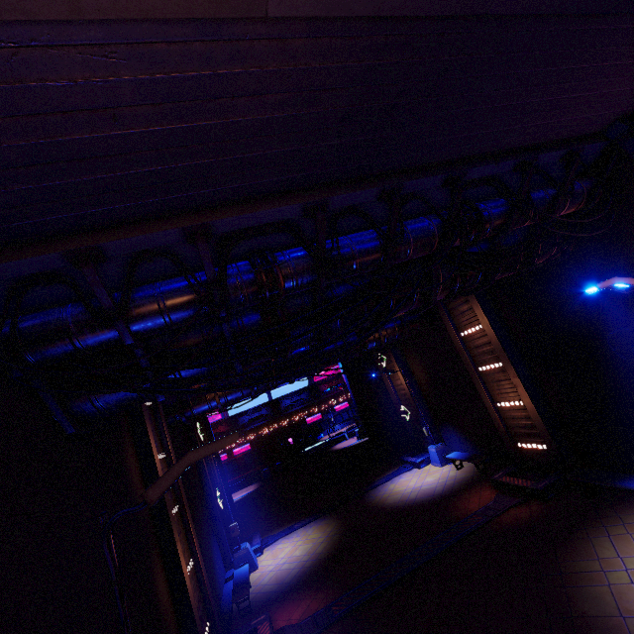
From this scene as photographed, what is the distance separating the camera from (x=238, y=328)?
6.41 meters

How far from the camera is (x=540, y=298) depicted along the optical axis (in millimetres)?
11273

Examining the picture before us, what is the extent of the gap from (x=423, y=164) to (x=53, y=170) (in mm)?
5512

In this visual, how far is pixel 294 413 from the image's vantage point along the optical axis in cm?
4981

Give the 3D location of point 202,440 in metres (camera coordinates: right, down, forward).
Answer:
(-6.67, 7.19, 18.48)

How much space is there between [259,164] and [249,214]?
80 centimetres

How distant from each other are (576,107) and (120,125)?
772 cm

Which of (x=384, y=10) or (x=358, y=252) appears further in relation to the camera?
(x=358, y=252)

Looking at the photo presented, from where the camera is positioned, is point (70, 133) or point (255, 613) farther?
point (255, 613)

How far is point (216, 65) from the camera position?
2.96m

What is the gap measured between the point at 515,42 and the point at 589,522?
11967 mm

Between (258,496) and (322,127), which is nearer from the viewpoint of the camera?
(322,127)

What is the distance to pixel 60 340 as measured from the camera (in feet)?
15.8

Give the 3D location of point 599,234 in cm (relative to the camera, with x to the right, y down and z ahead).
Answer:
(811, -237, 909)

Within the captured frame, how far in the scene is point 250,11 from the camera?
2625mm

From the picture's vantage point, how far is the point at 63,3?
218 cm

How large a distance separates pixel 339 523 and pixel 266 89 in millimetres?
17943

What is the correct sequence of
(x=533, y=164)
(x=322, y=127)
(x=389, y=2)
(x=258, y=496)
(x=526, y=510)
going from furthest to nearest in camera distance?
1. (x=258, y=496)
2. (x=526, y=510)
3. (x=533, y=164)
4. (x=322, y=127)
5. (x=389, y=2)

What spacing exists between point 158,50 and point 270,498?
94.6 ft

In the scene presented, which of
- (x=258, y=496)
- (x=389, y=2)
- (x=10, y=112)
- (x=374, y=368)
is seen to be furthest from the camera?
(x=258, y=496)

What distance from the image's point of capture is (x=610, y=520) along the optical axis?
8.89m

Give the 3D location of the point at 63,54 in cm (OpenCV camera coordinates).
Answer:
(-198, -205, 248)

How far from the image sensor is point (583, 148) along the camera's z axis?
7258 mm
